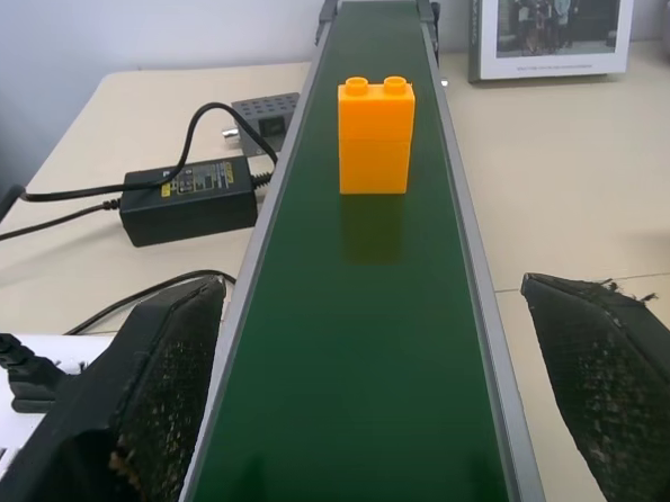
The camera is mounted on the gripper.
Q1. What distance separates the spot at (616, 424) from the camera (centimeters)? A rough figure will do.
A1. It's 7 cm away.

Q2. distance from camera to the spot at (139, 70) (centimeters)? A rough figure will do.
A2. Approximately 55 cm.

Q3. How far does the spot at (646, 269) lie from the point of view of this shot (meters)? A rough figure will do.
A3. The depth is 0.27 m.

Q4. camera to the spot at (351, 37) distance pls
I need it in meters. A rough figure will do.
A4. Maybe 0.39 m.

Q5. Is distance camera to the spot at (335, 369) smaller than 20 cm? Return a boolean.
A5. true

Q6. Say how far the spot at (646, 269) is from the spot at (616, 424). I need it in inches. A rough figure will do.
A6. Roughly 10 in in a straight line.

